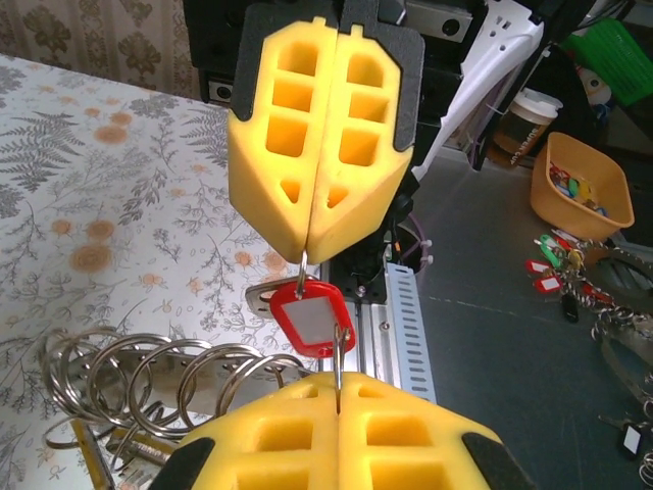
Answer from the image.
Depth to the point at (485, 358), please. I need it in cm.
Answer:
48.4cm
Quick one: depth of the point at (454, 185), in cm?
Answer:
70.5cm
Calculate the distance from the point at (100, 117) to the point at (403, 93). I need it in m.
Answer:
0.598m
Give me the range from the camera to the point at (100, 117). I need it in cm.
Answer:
57.1cm
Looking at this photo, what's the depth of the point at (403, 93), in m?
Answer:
0.110m
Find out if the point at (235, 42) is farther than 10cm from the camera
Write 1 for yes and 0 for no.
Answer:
1
